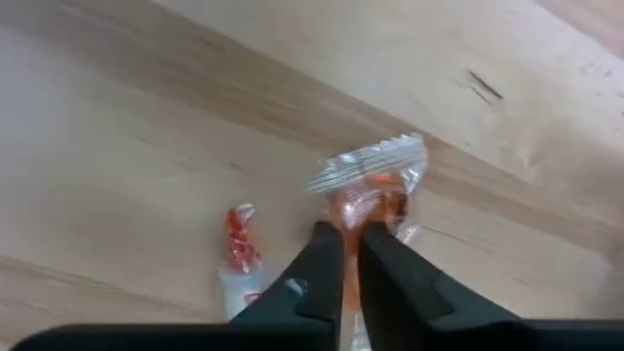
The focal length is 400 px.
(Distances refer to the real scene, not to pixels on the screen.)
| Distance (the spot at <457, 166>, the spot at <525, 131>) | 2.3 cm |
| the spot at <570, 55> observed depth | 11.2 cm |
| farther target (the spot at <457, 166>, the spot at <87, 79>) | the spot at <457, 166> |
